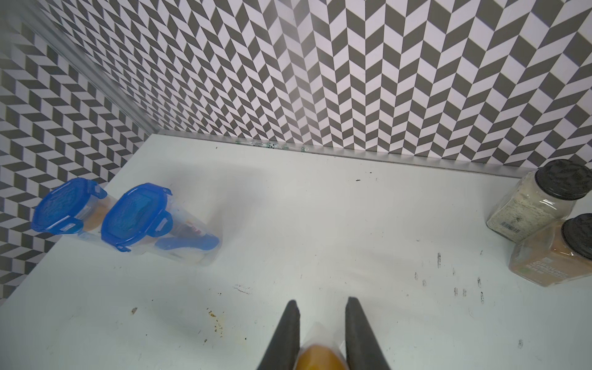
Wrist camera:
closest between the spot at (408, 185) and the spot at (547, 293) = spot at (547, 293)
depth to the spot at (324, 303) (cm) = 30.4
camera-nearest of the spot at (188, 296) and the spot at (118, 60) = spot at (188, 296)
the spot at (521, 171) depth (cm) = 35.0
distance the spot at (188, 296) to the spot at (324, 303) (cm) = 23.1
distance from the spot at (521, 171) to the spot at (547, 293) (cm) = 18.6
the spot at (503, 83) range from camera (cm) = 26.9
